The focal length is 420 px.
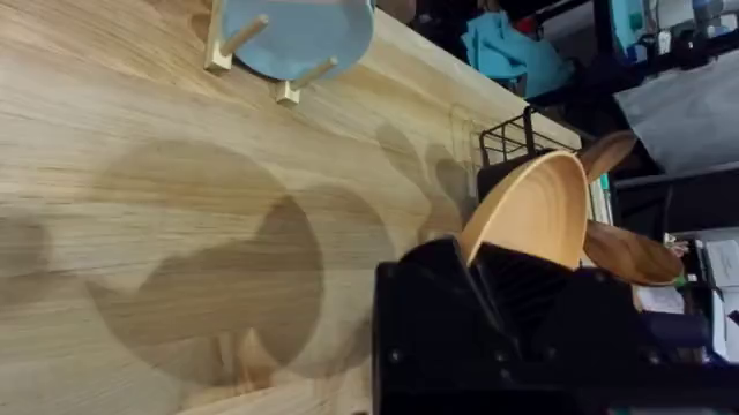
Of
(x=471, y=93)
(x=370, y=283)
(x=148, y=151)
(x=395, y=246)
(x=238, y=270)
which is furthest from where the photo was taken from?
(x=471, y=93)

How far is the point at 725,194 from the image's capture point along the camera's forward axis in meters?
1.97

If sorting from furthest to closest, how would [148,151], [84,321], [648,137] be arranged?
[648,137]
[148,151]
[84,321]

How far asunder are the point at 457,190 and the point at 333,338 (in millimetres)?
291

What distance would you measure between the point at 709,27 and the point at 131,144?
6.138 feet

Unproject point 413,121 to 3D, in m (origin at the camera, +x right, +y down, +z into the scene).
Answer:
(0.060, -0.114, 0.530)

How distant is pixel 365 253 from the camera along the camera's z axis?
0.43 metres

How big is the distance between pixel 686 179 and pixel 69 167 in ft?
8.39

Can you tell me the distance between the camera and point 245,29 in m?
0.30

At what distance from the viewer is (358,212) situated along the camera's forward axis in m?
0.43

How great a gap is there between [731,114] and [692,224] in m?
0.56

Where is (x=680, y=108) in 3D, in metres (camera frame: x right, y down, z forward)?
(1.303, -0.427, 1.741)

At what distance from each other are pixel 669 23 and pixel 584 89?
1.884 feet

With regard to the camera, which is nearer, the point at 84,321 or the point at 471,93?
the point at 84,321

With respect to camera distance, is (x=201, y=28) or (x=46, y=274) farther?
(x=201, y=28)

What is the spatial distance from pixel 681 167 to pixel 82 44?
258.4cm

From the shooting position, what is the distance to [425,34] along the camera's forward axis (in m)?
2.26

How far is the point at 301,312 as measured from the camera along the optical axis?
36.3cm

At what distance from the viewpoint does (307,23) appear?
0.31 metres

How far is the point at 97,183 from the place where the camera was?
26.5 centimetres

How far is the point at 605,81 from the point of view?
1578 mm

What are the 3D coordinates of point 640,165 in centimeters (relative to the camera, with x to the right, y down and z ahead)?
(142.5, -24.1, 218.6)

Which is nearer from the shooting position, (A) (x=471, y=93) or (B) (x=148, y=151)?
(B) (x=148, y=151)
